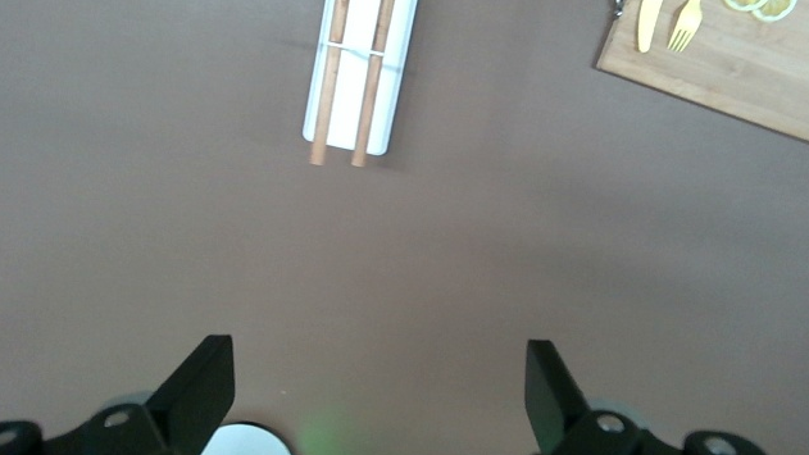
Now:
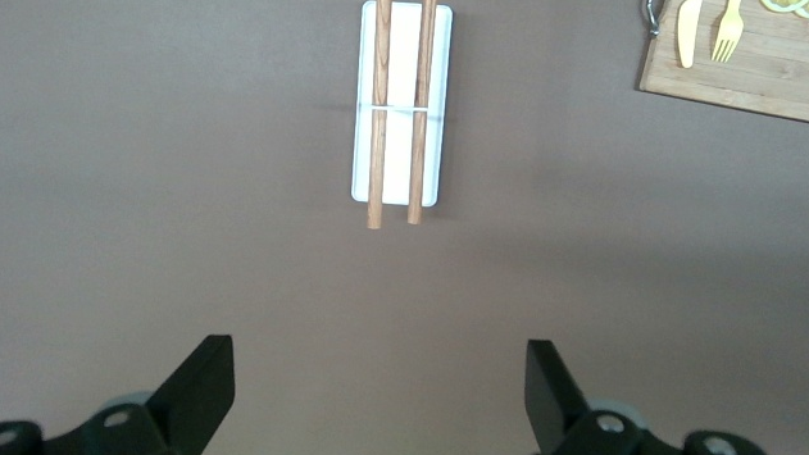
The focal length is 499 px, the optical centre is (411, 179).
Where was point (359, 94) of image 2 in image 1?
[321, 33]
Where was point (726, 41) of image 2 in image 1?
[683, 31]
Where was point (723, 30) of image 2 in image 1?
[682, 20]
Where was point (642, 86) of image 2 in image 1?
[599, 65]
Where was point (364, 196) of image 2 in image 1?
[312, 135]
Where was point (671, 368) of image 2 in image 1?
[588, 339]
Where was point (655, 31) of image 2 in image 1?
[619, 12]
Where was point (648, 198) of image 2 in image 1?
[589, 174]
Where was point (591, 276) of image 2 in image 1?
[526, 243]
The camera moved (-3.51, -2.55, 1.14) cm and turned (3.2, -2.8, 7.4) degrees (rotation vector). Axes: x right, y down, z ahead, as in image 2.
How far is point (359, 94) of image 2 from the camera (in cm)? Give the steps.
Match in image 1: (321, 33)
Lens distortion: small
Without the rotation = (321, 33) rotated by (-3.2, 2.8, -7.4) degrees = (331, 75)
Shift in x = 331 - 359 = -28 px
Pixels from centre = 331 - 411 = -80 px
Depth = (focal length * move right - pixels from centre * move ahead) / shift = (499 * (-3.51) - (-80) * 1.14) / (-28) = (-1751.49 - (-91.2)) / (-28) = -1660.29 / (-28) = 59.3 cm
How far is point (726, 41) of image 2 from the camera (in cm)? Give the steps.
Match in image 1: (683, 31)
Lens distortion: small
Without the rotation = (683, 31) rotated by (-3.2, 2.8, -7.4) degrees = (690, 22)
Shift in x = 690 - 726 = -36 px
Pixels from centre = 690 - 411 = 279 px
Depth = (focal length * move right - pixels from centre * move ahead) / shift = (499 * (-3.51) - 279 * 1.14) / (-36) = (-1751.49 - 318.06) / (-36) = -2069.55 / (-36) = 57.5 cm
